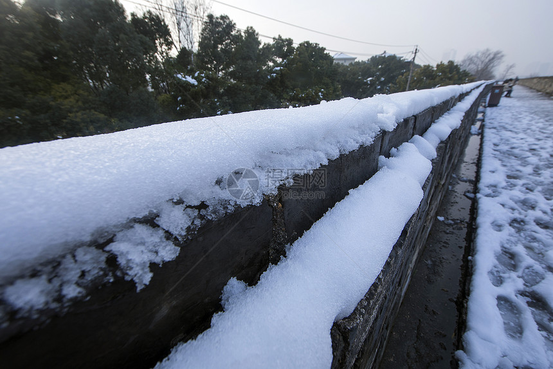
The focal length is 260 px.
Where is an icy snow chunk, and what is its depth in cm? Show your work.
Pixel: (141, 252)
Endpoints: (117, 261), (170, 241)
Span in pixels = √((170 − 117)² + (261 − 241)²) = 57 px
Actual span ≈ 10.0 cm
Depth = focal length × actual span ÷ span in pixels = 260 × 10.0 ÷ 57 = 45.6 cm
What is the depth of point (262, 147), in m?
0.646
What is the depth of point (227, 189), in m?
0.584
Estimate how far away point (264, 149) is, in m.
0.649
